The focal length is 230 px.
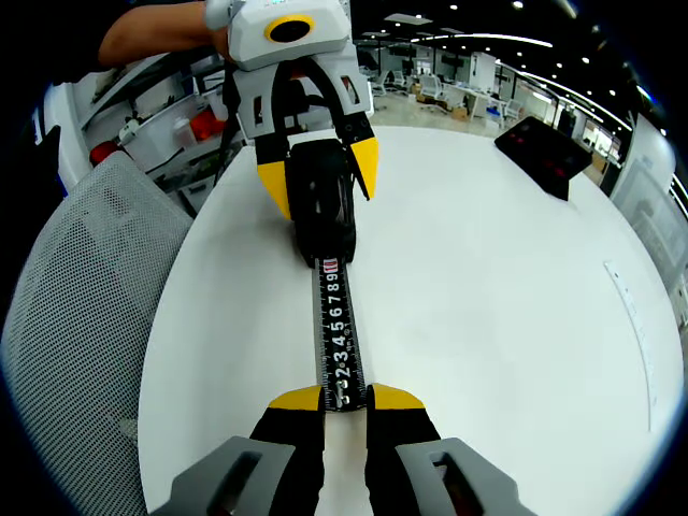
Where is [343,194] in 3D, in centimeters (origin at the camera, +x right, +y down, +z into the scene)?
(-0.2, -5.3, 14.5)

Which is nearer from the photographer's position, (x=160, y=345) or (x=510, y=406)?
(x=510, y=406)

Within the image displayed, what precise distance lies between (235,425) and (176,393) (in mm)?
56

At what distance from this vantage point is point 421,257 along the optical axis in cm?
18.1

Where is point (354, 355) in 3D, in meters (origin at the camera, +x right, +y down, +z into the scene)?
(0.004, 0.047, 0.127)

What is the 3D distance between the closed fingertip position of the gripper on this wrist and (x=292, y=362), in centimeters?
3.9

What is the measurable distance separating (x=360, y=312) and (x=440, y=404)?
0.081 meters

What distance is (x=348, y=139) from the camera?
14.3cm

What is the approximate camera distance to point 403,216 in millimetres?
214

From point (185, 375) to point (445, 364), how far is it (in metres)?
0.181

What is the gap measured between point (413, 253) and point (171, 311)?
221 millimetres

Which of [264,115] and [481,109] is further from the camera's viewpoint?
[481,109]

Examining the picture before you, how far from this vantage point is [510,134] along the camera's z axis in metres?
0.358

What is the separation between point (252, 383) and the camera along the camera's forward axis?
0.408 feet

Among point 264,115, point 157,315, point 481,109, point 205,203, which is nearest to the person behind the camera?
point 264,115

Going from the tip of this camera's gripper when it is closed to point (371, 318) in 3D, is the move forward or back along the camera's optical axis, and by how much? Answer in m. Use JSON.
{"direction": "forward", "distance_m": 0.024}

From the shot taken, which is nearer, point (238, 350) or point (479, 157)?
point (238, 350)

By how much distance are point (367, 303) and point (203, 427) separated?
0.145 metres

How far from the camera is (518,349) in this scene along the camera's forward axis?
0.124m

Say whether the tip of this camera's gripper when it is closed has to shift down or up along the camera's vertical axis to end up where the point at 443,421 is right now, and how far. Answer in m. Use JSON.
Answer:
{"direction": "down", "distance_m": 0.025}

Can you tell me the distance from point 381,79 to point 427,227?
5.230 metres

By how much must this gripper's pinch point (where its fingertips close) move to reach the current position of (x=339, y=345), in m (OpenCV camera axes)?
(-0.008, -0.019, 0.005)

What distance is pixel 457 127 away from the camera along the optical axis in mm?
2618

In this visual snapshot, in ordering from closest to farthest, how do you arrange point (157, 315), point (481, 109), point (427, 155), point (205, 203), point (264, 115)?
point (264, 115) → point (157, 315) → point (205, 203) → point (427, 155) → point (481, 109)

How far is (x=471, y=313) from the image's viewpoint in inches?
5.77

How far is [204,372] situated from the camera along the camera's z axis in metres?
0.127

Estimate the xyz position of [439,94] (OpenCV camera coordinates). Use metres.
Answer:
(1.778, -3.455, 3.089)
